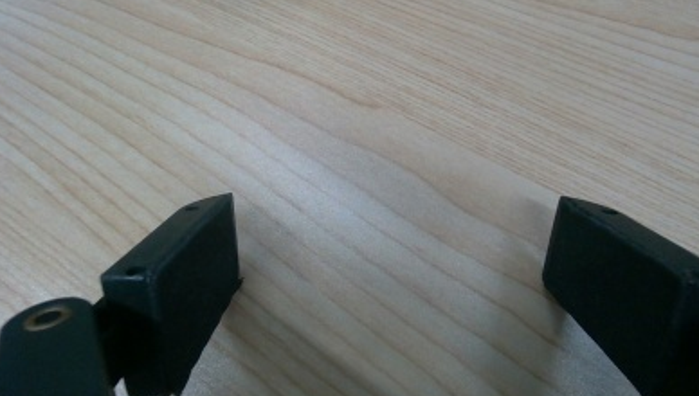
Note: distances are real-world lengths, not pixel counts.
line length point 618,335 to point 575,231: 2.1 cm
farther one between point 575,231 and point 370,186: point 370,186
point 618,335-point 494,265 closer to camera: point 618,335
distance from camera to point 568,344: 9.2 cm
